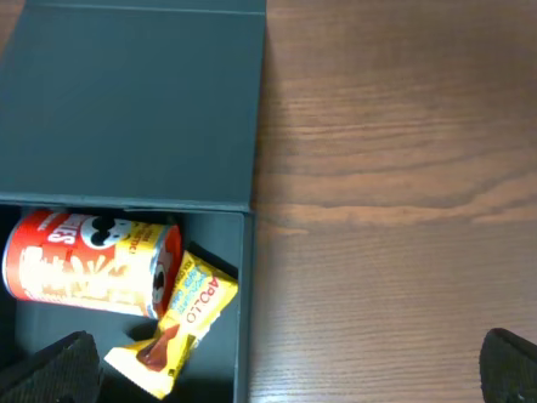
If I pad the canvas so the lid ends up centred, which side needs no padding, left or right?
Right.
Does the lid fall inside the left half of the frame?
Yes.
